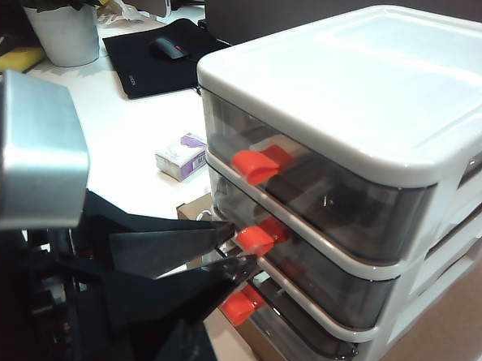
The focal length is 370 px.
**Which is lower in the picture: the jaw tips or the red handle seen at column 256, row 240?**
the jaw tips

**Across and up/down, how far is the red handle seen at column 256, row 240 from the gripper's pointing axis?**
right: 2.3 centimetres / down: 4.4 centimetres

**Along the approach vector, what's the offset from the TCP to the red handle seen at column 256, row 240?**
9.5 centimetres

